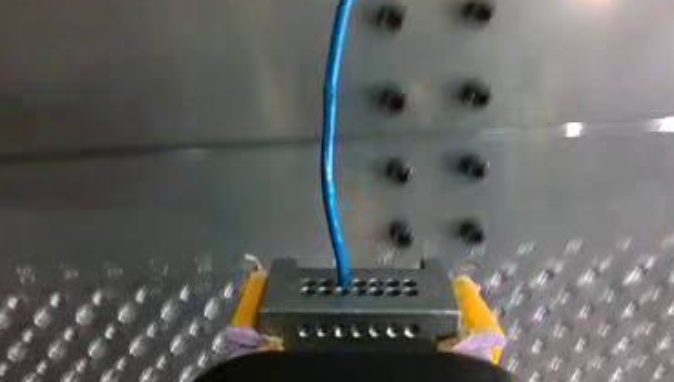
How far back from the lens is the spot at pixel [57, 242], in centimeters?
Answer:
24.0cm
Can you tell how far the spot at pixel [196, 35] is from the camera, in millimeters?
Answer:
201mm
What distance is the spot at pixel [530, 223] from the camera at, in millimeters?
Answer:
228mm
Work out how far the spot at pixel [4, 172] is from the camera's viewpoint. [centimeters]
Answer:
22.7cm
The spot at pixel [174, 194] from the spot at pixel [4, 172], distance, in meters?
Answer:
0.068m
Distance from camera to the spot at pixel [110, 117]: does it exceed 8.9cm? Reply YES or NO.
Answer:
YES
